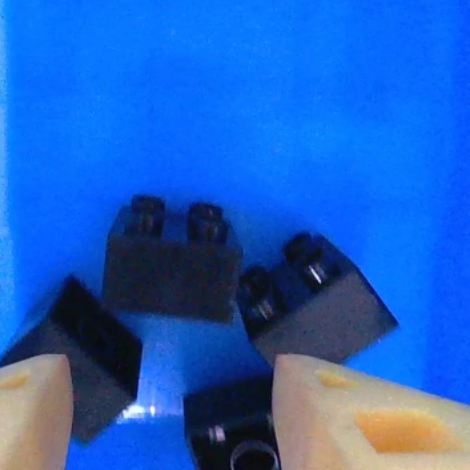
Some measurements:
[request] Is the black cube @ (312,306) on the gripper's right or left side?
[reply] Right, I think.
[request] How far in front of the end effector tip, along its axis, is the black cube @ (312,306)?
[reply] 0.033 metres from the fingertips.
